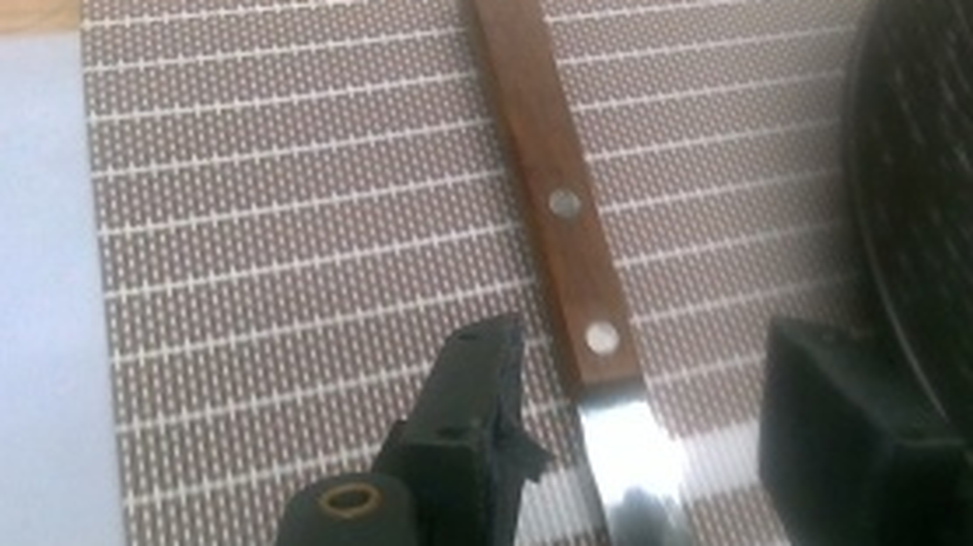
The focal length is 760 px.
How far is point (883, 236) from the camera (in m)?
0.13
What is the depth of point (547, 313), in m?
0.14
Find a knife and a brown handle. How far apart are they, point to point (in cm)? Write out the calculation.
Knife: pixel (635, 460), depth: about 13.5 cm
Brown handle: pixel (596, 344), depth: about 13.9 cm
Gap across the image: about 2.2 cm
Depth gap = 13.9 - 13.5 = 0.4 cm
Total distance = sqrt(gap across the image^2 + depth gap^2) = sqrt(2.2^2 + 0.4^2) = 2.2 cm
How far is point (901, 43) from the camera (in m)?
0.15
